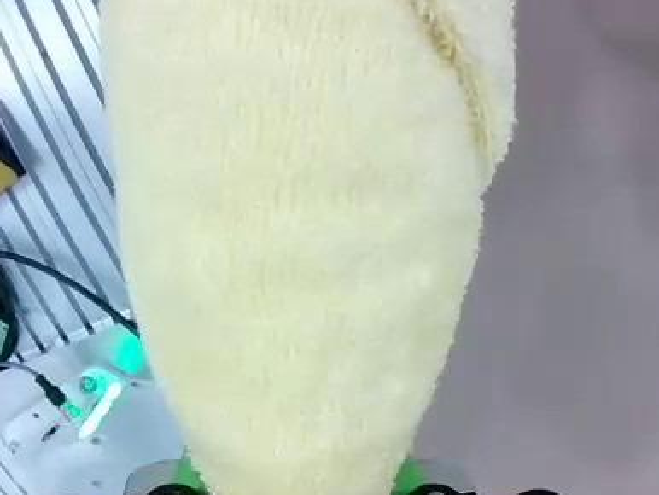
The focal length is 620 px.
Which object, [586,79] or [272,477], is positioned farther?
[586,79]

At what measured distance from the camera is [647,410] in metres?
0.383

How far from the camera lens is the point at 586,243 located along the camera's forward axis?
34.2 cm

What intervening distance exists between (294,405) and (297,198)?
0.118 feet

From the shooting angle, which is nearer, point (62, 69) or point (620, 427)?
point (620, 427)

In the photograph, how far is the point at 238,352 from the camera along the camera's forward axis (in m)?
0.099

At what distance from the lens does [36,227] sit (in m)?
0.498

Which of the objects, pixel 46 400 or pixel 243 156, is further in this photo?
pixel 46 400

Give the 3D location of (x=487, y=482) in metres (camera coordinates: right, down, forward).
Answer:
(0.112, 0.163, 0.405)

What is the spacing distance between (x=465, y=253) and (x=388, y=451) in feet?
0.130

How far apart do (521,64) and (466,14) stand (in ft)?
0.791

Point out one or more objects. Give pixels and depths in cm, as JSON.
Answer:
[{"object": "yellow towel", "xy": [316, 202], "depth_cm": 8.9}]

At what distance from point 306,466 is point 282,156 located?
0.056 metres

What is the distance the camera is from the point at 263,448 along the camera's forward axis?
4.15 inches

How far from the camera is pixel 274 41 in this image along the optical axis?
82 mm

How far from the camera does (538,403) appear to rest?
15.02 inches

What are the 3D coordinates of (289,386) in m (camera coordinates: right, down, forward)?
(-0.007, 0.023, 0.101)

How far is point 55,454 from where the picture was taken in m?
0.480
